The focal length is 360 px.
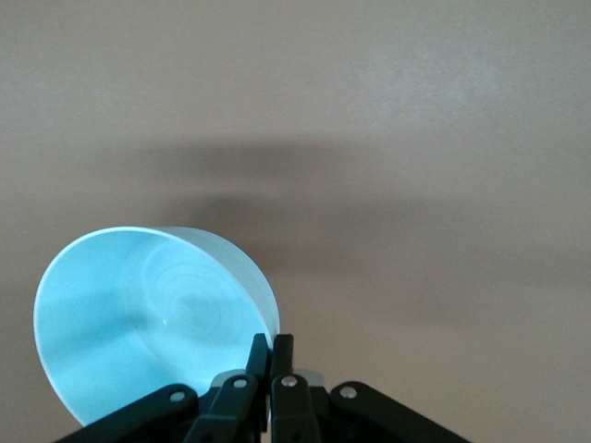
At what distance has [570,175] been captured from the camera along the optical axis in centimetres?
28.4

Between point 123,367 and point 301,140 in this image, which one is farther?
point 301,140

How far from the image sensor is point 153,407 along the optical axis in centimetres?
10.4

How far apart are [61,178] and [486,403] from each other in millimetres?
474

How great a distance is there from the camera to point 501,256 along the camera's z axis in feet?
1.01

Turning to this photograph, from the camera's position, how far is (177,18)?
0.29m

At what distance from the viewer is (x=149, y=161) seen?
12.99 inches

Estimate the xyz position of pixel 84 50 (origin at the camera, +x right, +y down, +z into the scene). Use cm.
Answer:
(-18.4, -14.9, 31.0)

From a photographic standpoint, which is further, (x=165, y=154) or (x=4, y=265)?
(x=4, y=265)

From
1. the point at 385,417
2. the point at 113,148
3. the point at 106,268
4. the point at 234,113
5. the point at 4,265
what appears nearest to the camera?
the point at 385,417

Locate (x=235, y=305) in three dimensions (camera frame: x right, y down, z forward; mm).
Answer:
(-31, 44, 187)

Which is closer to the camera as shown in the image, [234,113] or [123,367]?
[123,367]

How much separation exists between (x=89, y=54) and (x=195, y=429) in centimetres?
33.5

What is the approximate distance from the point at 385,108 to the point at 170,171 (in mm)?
197

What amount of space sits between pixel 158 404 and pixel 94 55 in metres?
0.32

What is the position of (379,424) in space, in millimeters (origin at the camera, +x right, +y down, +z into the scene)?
(22, 54, 94)

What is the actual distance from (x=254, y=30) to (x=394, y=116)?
0.13 metres

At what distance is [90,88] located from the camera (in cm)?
31.9

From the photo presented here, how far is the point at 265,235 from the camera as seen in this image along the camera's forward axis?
0.33 meters

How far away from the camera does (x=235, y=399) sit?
10.8cm

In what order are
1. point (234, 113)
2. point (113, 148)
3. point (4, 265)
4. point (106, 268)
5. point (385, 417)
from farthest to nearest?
point (4, 265), point (113, 148), point (234, 113), point (106, 268), point (385, 417)

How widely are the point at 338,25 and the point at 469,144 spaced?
14.1 cm

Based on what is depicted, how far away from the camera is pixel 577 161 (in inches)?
11.03
